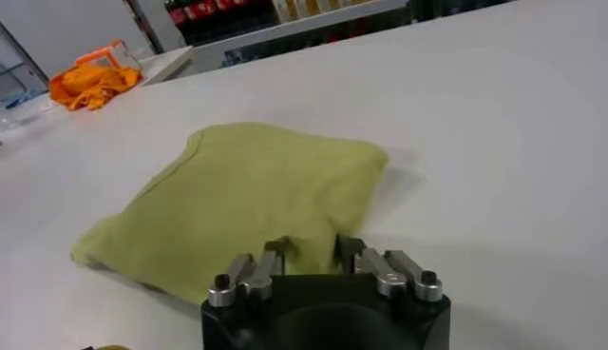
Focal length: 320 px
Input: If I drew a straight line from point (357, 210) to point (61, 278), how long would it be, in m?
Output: Around 0.314 meters.
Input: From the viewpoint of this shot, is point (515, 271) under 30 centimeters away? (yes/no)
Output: Yes
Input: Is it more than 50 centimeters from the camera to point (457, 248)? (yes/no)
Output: No
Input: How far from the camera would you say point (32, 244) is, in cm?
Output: Roughly 39.2 centimeters from the viewpoint.
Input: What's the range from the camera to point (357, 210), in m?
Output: Estimated at 0.261 meters.
